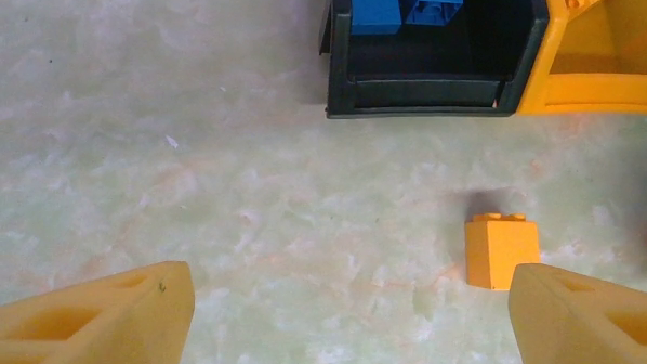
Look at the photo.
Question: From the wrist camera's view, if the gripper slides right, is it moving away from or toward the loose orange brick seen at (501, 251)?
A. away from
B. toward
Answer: B

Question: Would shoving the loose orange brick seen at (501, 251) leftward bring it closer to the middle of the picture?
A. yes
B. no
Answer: A

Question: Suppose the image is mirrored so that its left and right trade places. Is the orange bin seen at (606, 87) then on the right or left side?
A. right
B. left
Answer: B

